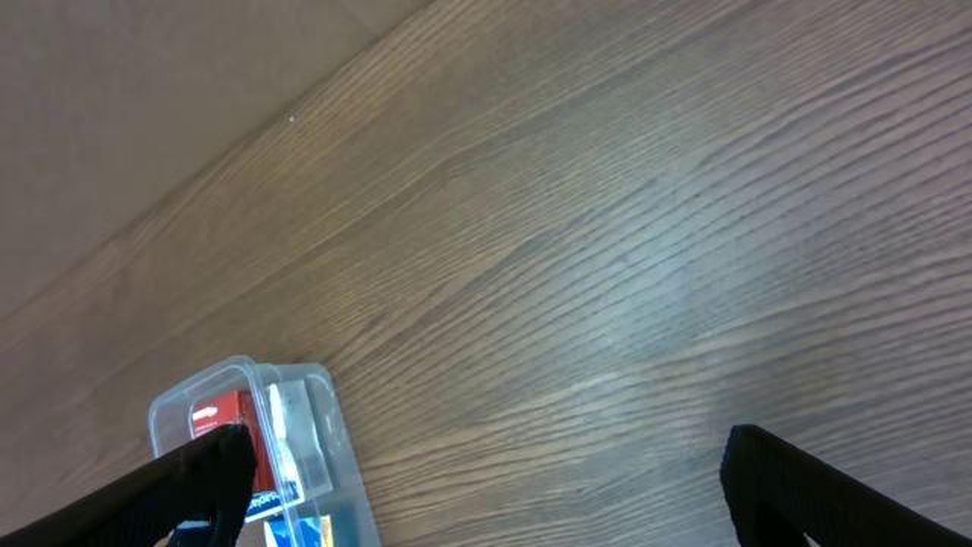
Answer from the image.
how far ahead of the gripper tips is the container located at (336, 502) along its axis
A rough figure will do.
Answer: ~223mm.
alignment move for the container located at (336, 502)? A rough figure will do.
Answer: 124mm to the left / 278mm down.
